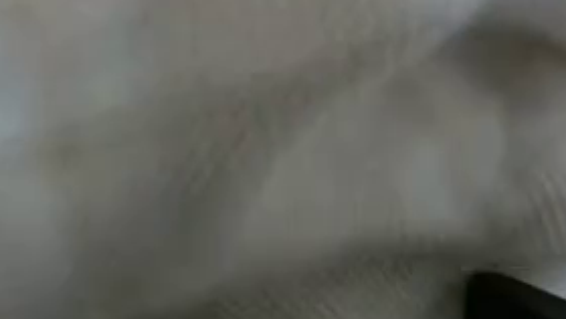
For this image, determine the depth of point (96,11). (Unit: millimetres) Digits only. 71
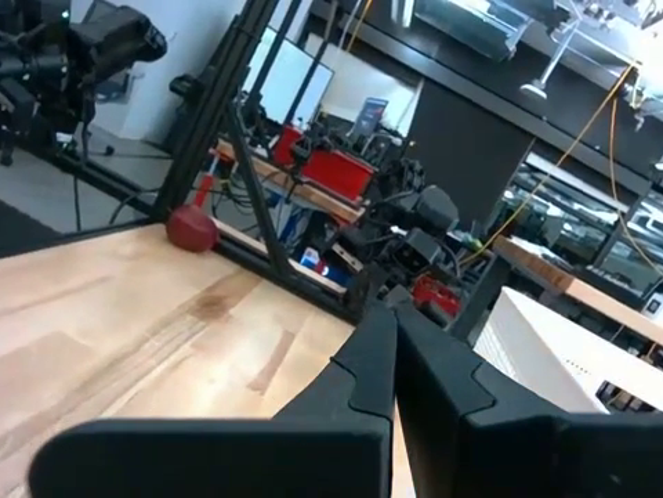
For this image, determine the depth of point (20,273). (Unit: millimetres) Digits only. 434
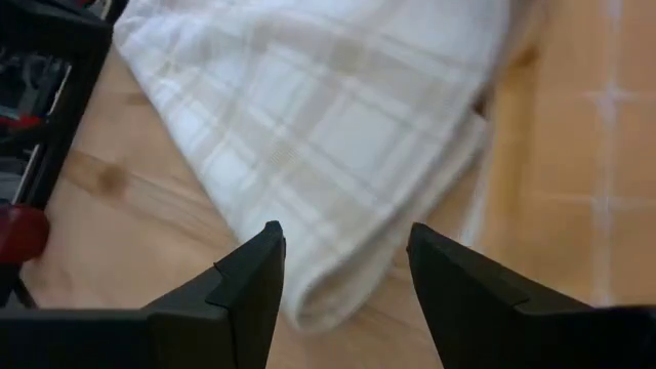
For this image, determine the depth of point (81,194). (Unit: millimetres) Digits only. 445
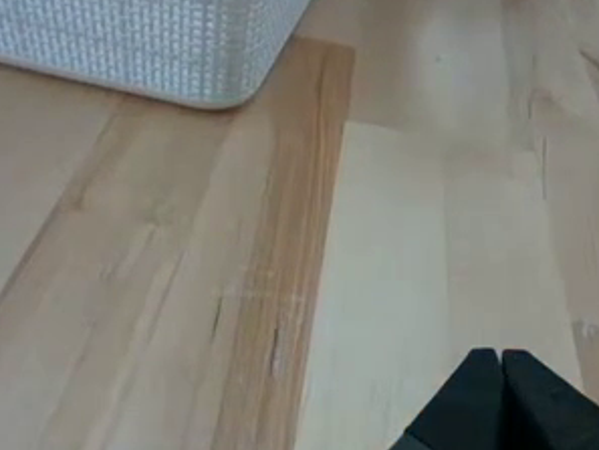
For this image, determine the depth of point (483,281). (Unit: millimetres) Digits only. 240
